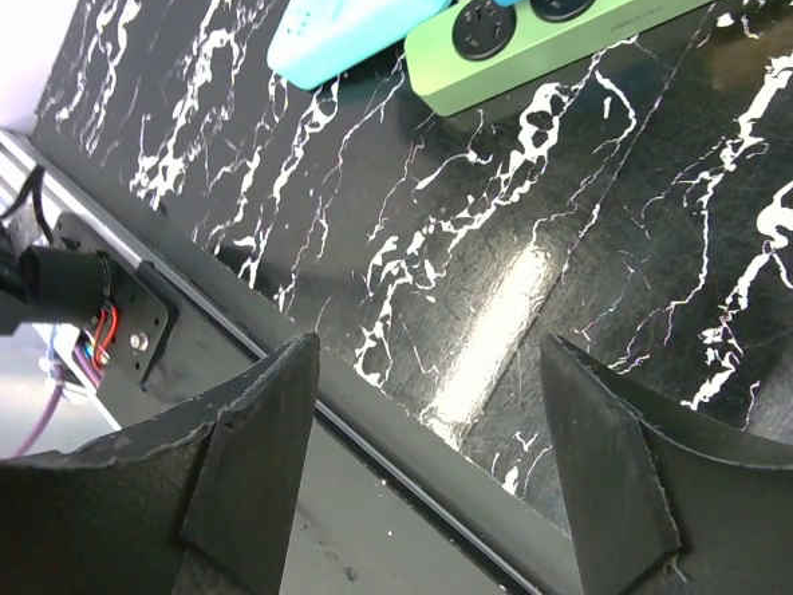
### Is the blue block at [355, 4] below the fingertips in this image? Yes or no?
no

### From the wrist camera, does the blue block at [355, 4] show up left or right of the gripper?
left

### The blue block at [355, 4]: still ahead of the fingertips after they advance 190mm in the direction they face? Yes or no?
yes

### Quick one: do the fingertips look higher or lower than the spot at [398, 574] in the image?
higher

